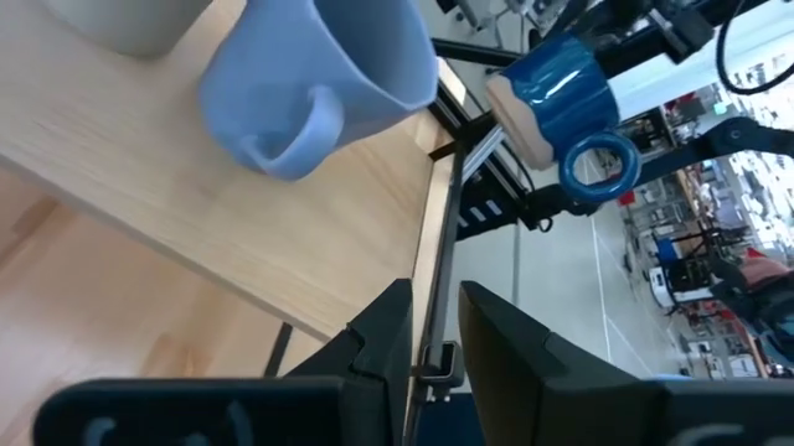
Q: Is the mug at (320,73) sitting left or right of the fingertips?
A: Left.
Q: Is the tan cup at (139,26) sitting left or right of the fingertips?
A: Left.
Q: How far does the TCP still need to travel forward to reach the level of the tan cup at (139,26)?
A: ~9.7 cm.
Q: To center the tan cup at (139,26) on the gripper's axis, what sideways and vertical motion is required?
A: 12.5 cm to the left, 7.9 cm up.
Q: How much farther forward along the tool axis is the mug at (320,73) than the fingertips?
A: ~6.8 cm.
